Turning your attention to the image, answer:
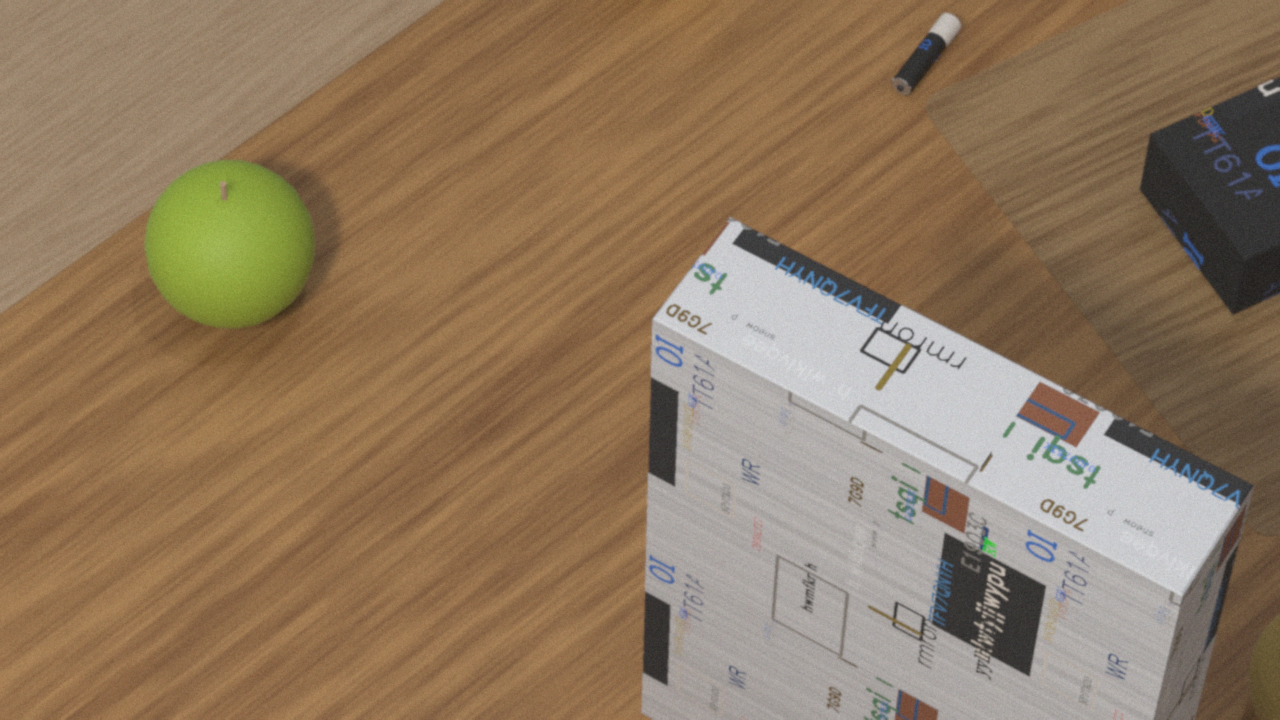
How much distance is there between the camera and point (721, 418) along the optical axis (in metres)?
1.472

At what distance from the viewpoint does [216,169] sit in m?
1.752

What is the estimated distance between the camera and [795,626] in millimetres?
1555

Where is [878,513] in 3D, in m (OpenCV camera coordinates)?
(0.083, 0.053, 1.460)

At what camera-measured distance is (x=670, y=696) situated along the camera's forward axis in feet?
5.431

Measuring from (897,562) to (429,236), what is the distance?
399 mm

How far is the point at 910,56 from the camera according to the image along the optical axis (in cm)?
185.8

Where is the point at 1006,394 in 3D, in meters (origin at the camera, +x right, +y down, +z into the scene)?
(0.125, 0.012, 1.432)

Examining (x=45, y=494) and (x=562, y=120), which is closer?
(x=45, y=494)

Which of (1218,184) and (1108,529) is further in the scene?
(1218,184)

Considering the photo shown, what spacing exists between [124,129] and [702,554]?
46.09 inches

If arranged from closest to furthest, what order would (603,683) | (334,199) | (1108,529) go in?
(1108,529) → (603,683) → (334,199)

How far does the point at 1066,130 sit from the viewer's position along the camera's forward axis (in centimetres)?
184.6

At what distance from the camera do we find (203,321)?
175.7cm

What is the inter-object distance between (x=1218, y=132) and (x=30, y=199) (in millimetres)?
1036

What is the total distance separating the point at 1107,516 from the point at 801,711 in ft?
0.765

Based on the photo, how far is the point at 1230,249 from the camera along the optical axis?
176.7cm
